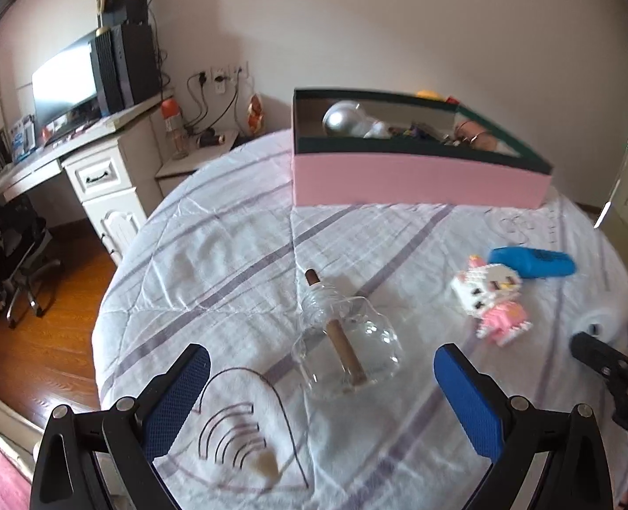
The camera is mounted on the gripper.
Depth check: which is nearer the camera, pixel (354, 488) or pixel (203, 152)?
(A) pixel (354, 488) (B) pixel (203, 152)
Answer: A
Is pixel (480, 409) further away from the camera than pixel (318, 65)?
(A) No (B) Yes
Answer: A
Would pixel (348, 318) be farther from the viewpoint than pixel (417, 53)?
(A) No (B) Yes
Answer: A
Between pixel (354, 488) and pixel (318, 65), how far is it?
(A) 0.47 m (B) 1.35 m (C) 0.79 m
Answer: B
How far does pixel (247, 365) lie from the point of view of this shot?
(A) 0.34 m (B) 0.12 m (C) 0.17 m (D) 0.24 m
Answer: B
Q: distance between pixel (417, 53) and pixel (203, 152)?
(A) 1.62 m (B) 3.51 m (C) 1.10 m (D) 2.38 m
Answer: C
